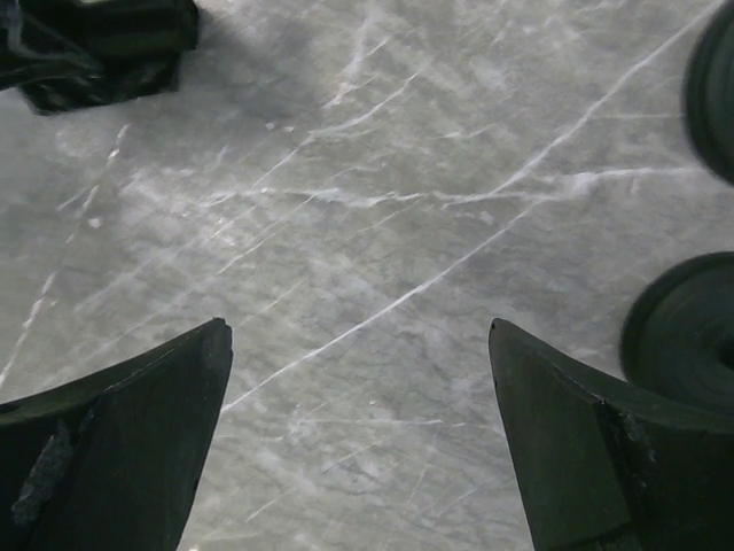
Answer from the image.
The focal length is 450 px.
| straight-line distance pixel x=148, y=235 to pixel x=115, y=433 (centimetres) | 21.0 |
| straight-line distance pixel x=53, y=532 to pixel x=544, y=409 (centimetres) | 9.5 |
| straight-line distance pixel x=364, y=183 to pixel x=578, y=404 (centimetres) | 19.4 |
